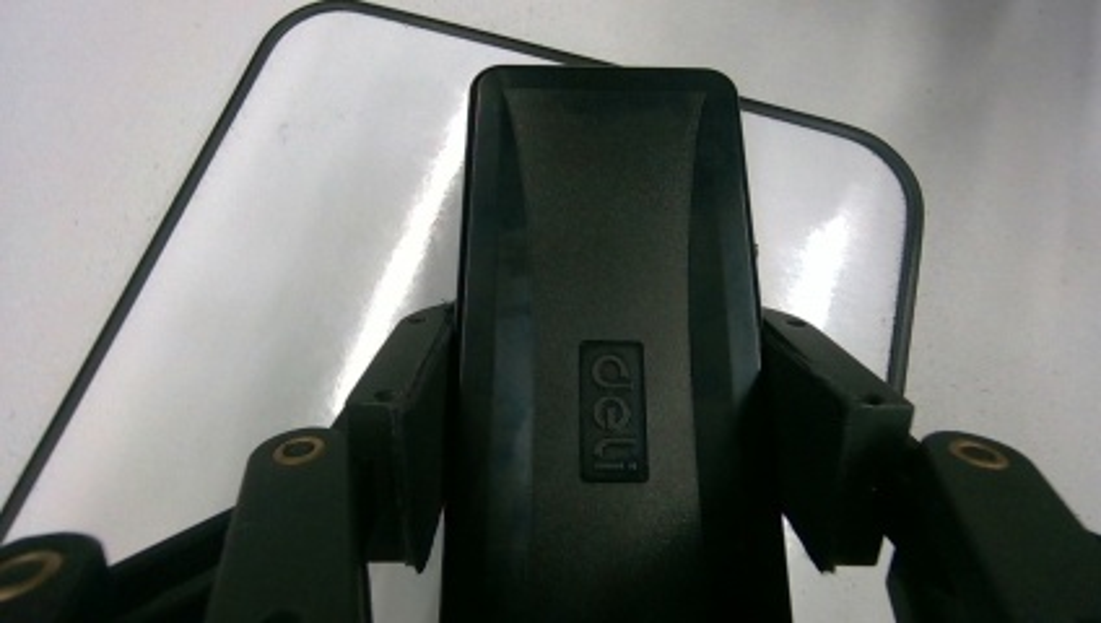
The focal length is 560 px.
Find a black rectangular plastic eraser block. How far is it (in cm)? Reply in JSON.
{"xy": [614, 517], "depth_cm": 7.1}
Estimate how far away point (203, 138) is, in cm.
13.7
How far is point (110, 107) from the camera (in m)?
0.14
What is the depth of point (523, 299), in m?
0.08
